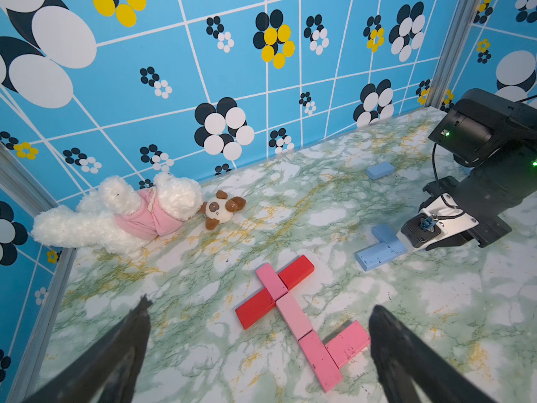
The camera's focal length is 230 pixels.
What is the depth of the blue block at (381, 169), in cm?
54.2
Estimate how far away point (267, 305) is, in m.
0.37
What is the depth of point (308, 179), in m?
0.59
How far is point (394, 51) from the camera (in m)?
0.67
